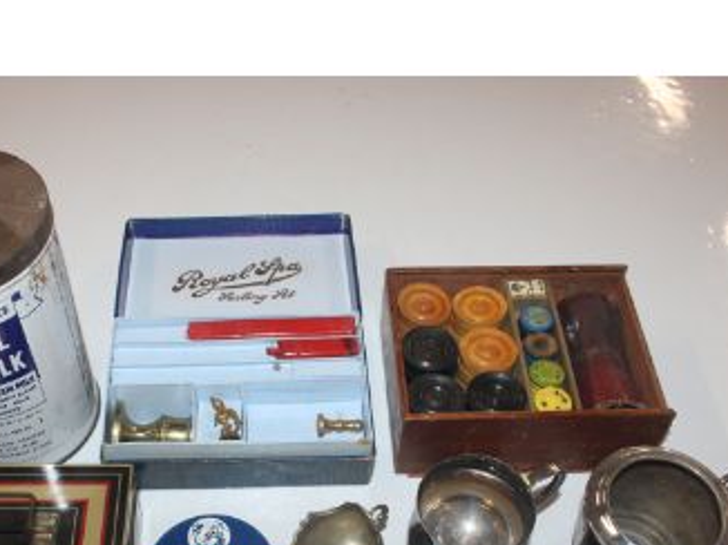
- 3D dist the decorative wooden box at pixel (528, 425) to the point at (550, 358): 8.9 cm
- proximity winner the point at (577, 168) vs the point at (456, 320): the point at (456, 320)
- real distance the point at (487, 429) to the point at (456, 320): 11.2 cm
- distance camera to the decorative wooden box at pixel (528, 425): 76.9 cm
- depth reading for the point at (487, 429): 77.1 cm
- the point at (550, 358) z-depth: 83.9 cm
